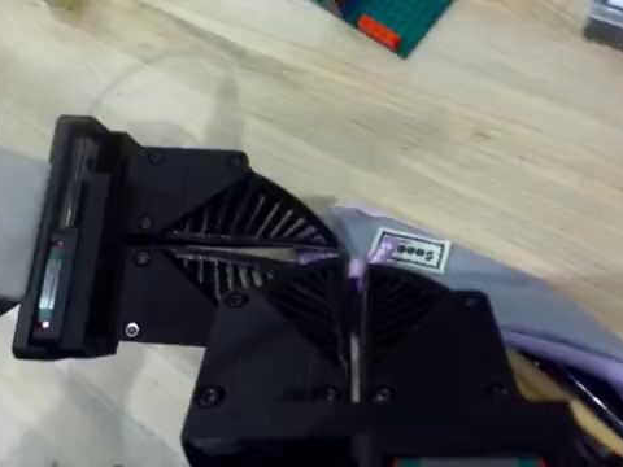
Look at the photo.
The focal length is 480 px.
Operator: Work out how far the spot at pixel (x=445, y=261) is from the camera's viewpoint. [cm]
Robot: 23.2 cm
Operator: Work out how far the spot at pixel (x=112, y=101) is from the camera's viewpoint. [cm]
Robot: 40.2 cm
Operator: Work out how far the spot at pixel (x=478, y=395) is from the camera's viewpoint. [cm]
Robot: 10.8 cm
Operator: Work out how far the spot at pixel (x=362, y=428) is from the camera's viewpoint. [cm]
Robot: 9.9 cm
